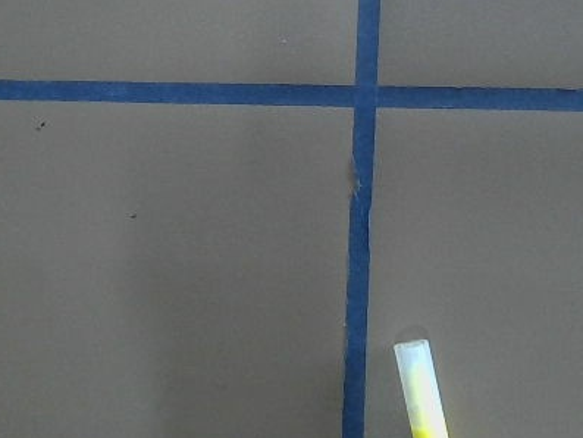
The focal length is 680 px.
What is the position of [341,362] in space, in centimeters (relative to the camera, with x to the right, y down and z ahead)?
(2.3, 6.6, 32.0)

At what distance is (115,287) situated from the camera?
1.102 feet

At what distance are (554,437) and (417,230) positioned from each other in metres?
0.110

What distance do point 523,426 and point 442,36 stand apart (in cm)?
18.0

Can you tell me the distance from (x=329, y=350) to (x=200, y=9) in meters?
0.173

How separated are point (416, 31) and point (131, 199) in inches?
6.19

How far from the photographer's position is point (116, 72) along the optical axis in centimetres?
33.0

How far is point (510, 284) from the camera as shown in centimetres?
30.6

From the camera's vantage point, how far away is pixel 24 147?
1.114ft

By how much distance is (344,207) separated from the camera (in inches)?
12.42

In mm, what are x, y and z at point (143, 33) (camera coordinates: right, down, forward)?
(-72, -90, 326)

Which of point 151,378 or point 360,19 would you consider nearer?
point 360,19

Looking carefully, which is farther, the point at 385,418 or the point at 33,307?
the point at 33,307

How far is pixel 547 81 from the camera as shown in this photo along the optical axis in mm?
298

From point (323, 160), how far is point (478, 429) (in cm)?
14.1

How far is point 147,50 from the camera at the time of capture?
326 mm

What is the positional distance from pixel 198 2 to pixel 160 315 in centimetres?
15.1

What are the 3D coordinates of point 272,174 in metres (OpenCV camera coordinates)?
(-0.009, -0.021, 0.320)

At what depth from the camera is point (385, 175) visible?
1.023ft

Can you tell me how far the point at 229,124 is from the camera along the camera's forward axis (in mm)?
322
